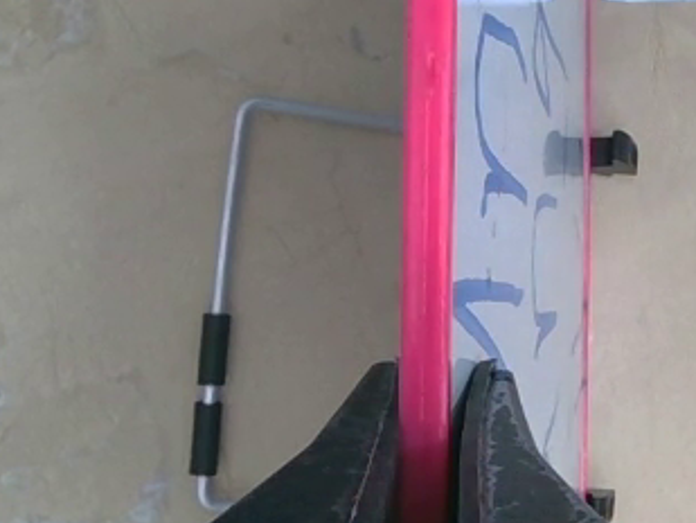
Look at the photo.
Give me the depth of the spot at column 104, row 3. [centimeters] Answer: I'd say 36.0 centimeters.
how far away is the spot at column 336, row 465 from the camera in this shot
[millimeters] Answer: Roughly 102 millimeters from the viewpoint.
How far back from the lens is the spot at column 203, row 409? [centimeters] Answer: Around 36.9 centimeters.
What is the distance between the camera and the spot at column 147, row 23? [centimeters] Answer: I'd say 36.4 centimeters.
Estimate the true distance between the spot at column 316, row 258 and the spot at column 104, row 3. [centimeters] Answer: My estimate is 12.1 centimeters.
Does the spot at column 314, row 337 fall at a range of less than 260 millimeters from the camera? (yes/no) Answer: no
